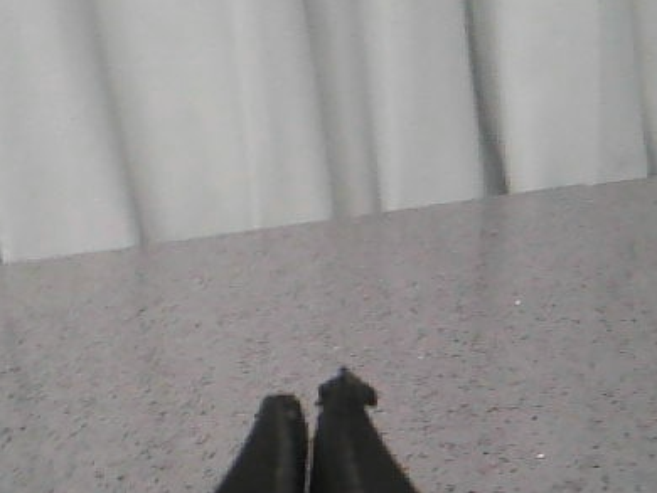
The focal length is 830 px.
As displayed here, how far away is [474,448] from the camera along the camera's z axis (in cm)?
38.3

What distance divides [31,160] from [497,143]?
1.236 feet

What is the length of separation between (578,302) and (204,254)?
0.883ft

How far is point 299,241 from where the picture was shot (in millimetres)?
635

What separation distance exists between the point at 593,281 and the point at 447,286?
3.66 inches

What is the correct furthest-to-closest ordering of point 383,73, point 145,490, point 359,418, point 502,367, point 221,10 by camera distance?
point 383,73 > point 221,10 > point 502,367 > point 145,490 > point 359,418

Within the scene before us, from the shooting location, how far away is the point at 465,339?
479 mm

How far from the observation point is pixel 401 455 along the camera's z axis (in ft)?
1.249

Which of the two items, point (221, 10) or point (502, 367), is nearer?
point (502, 367)

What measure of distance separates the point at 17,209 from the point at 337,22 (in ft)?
0.917

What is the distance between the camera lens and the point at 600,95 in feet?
2.236

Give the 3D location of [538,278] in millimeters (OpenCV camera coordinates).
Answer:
(137, 21, 548)

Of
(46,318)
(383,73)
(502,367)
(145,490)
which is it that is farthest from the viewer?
(383,73)

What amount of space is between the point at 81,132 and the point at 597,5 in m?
0.406

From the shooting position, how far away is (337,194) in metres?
0.684

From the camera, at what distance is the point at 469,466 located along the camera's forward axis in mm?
370

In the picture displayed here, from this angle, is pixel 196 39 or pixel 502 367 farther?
pixel 196 39

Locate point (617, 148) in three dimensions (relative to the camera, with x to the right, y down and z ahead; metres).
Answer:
(0.245, -0.083, 0.712)

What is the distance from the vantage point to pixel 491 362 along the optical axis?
45.1cm

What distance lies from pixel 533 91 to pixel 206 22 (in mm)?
270

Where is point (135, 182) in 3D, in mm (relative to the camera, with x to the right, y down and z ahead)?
(-150, -50, 642)

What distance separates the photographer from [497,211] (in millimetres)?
672
